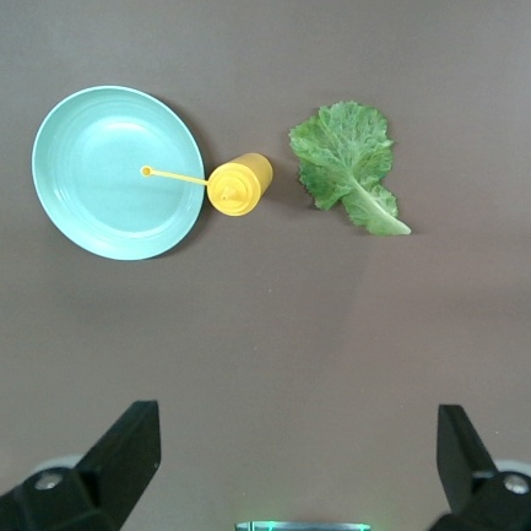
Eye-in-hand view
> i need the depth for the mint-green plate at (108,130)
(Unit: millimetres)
The camera is 547 mm from the mint-green plate at (108,130).
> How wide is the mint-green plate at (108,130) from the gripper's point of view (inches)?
Best guess: 7.8 in.
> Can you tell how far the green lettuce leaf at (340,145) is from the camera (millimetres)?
That's 536 mm.
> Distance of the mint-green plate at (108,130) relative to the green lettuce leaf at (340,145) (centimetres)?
About 26.9 cm, straight-line.
